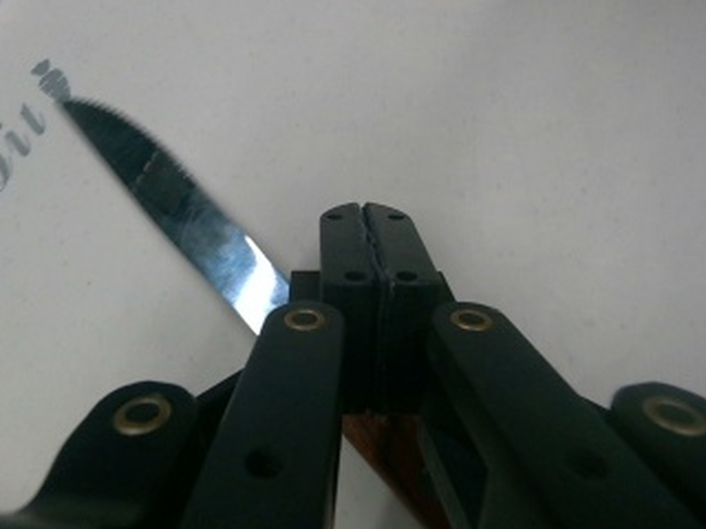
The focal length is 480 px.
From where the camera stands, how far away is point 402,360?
8.2 centimetres

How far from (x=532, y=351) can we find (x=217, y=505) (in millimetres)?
47

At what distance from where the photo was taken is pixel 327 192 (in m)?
0.12

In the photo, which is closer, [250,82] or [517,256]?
[517,256]

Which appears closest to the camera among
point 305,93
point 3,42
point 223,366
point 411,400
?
point 411,400

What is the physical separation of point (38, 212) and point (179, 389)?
96 millimetres

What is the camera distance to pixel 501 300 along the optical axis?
0.348 feet

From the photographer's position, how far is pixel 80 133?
0.13m

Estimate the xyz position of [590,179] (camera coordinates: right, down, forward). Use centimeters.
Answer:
(5.4, -2.0, 11.3)

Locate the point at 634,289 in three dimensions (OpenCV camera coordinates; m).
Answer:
(0.059, 0.005, 0.104)

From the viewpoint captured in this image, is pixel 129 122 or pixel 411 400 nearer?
pixel 411 400

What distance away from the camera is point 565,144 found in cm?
11.6

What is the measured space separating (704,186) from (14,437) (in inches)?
6.60

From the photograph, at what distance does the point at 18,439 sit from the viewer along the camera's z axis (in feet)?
0.35

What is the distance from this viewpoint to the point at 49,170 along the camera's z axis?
0.431 feet

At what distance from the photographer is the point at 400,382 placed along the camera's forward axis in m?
0.08

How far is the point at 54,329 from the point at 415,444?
9.2 centimetres

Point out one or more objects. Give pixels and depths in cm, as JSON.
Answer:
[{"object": "wooden-handled steel serrated knife", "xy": [168, 208], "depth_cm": 12.3}]
